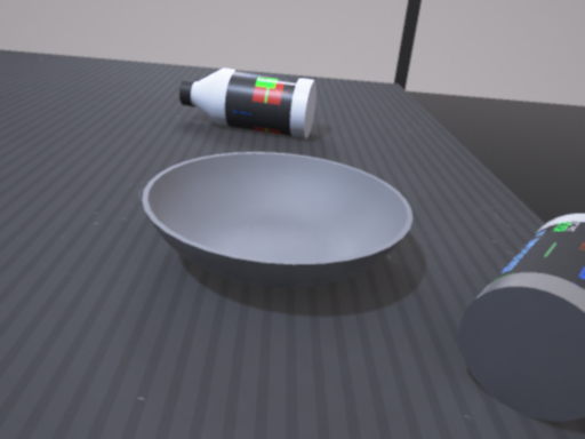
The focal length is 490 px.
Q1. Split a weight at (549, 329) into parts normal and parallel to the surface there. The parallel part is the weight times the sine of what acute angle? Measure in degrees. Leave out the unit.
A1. 90

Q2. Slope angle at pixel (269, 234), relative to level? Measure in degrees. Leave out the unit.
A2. 0

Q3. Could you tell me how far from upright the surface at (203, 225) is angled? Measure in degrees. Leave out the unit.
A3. 60

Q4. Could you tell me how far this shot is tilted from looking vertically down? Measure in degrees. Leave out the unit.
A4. 64

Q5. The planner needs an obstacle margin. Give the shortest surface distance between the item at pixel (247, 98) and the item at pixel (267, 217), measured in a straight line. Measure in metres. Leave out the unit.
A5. 0.15

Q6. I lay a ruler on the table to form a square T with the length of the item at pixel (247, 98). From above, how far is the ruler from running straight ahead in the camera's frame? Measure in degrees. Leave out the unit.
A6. 13

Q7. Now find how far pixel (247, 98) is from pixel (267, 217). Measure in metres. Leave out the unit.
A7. 0.21

